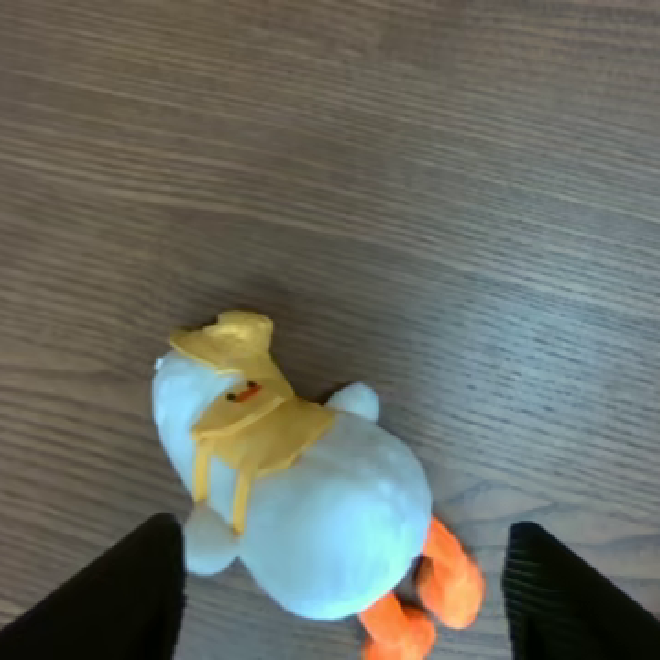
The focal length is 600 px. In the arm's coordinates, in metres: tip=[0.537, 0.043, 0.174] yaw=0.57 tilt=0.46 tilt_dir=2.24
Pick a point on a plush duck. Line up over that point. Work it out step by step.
Plush duck: at (303, 479)
Going straight down, the gripper lands at: (361, 424)
Gap right in the picture ~ -0.019 m
Gap up in the picture ~ -0.016 m
Picture right, in the arm's axes = (cos(yaw), sin(yaw)) = (cos(0.57), sin(0.57)) = (0.842, 0.540)
Picture up, in the arm's axes = (-sin(yaw), cos(yaw)) = (-0.540, 0.842)
Move = gap right * picture right + gap up * picture up = -0.019 * (0.842, 0.540) + (-0.016) * (-0.540, 0.842) = (-0.007, -0.024) m
Goal = tip + move = (0.537, 0.043) + (-0.007, -0.024) = (0.530, 0.019) m
Distance to move = sqrt((-0.007)**2 + (-0.024)**2) = 0.025 m
Lined up already (within 0.02 m)? 0.025 >= 0.02, so no
